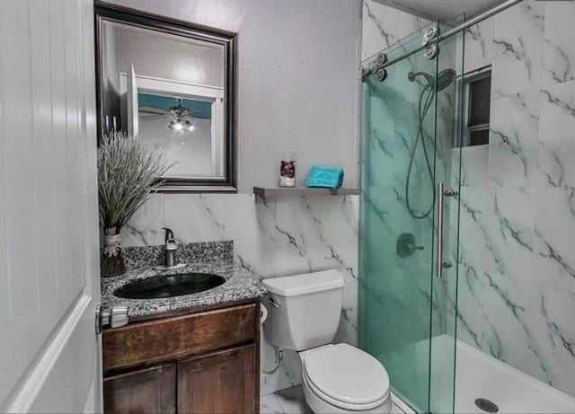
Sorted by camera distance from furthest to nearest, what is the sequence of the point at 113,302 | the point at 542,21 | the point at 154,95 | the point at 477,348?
the point at 477,348 → the point at 542,21 → the point at 154,95 → the point at 113,302

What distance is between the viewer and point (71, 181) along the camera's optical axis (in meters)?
0.57

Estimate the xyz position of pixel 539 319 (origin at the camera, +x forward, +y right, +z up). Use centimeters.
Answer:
(183, 147, -65)

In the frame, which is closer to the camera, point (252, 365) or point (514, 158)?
point (252, 365)

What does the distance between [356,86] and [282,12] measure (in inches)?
23.8

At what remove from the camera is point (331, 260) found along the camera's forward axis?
1.93 m

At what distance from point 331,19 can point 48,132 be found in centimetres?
184

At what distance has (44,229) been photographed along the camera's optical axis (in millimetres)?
429

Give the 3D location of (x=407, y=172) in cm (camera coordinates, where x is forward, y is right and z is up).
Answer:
(179, 68, 19)

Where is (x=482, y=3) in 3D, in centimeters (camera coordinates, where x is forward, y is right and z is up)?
(201, 125, 130)

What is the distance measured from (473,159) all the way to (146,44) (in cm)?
208

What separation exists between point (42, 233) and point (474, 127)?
2.42 meters

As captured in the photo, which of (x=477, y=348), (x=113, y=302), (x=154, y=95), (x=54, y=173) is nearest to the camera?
(x=54, y=173)

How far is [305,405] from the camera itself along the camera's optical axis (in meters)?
1.76

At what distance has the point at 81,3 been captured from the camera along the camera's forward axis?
669 mm

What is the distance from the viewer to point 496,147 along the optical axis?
203 centimetres

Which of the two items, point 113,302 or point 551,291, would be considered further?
point 551,291

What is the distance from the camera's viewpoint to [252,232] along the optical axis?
1707mm

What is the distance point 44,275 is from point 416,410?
1.93 m

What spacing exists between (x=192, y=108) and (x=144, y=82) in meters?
0.24

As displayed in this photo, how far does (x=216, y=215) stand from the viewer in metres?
1.62

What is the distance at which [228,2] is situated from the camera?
1.58 m
